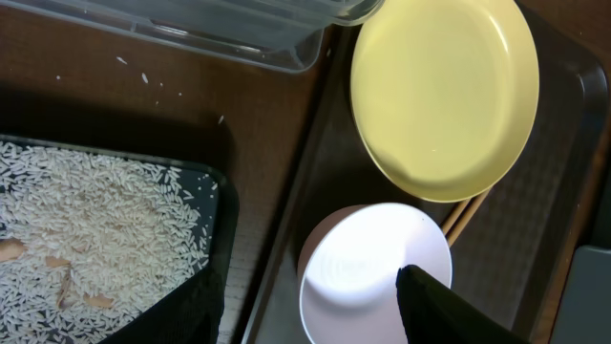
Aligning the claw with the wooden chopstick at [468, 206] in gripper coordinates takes 6.0 inches right and 3.4 inches down.
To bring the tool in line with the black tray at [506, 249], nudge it right.
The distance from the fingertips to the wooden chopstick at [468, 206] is 9.9 inches.
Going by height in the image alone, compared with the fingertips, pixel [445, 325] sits lower.
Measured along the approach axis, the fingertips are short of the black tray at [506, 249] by 7.0 inches.
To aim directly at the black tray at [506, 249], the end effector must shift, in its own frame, down.
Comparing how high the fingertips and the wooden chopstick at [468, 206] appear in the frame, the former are lower.
